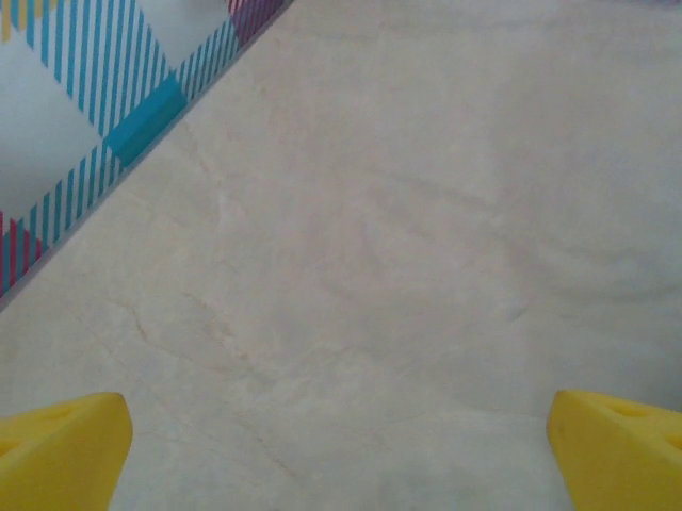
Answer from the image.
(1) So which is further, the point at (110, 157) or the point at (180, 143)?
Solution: the point at (110, 157)
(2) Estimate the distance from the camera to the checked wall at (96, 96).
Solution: 311 mm
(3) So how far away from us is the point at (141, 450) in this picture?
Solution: 192 mm
